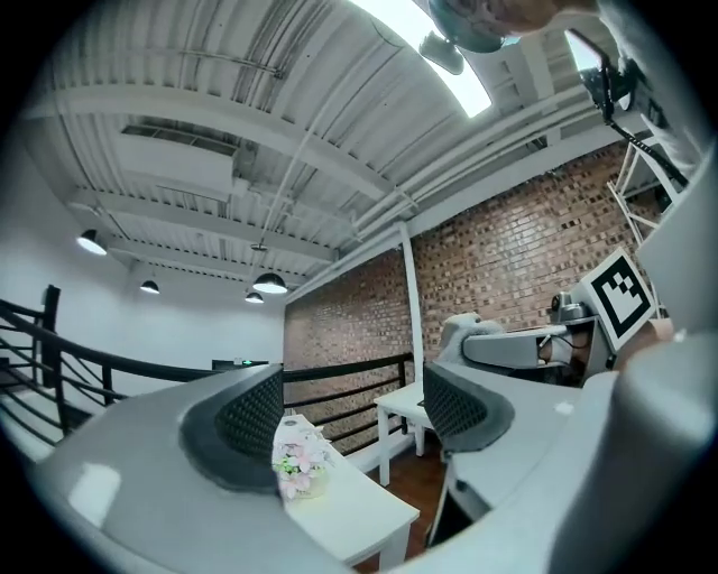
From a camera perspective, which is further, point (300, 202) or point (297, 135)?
point (300, 202)

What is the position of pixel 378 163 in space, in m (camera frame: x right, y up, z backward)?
(0.240, 1.393, -1.707)

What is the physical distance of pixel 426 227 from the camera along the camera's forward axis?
1.968 metres

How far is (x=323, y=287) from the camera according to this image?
395.3 cm

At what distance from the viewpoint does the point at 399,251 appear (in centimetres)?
227.1

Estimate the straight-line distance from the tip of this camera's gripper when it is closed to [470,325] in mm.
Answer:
136

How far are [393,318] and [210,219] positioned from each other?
324.9 centimetres

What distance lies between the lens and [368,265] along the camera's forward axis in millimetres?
2772

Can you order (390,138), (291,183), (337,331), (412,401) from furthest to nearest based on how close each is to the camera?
1. (337,331)
2. (291,183)
3. (390,138)
4. (412,401)

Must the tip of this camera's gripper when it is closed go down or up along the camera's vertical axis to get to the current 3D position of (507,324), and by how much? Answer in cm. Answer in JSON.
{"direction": "down", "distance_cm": 29.4}

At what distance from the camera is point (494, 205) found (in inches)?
52.55

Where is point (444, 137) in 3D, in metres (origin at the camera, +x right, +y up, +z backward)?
(0.902, 1.522, -1.317)

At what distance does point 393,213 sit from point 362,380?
2405mm

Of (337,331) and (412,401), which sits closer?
(412,401)

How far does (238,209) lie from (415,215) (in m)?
2.663

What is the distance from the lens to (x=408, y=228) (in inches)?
86.34

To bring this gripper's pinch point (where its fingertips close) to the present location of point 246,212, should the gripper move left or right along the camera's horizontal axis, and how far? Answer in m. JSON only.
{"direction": "left", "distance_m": 1.783}

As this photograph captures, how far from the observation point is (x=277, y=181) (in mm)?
1844

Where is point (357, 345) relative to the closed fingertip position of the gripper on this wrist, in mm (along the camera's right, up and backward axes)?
(-16, -955, -2535)

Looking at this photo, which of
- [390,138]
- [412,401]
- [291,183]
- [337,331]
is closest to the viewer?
[412,401]

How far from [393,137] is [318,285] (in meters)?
3.493

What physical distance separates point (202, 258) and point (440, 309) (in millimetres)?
5216

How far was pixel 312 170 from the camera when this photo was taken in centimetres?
178.0

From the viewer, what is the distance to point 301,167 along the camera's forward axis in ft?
5.611

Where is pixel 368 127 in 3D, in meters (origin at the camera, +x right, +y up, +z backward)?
(0.104, 1.518, -1.294)

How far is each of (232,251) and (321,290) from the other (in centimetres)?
236.2

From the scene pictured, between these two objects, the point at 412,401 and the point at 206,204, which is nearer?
the point at 412,401
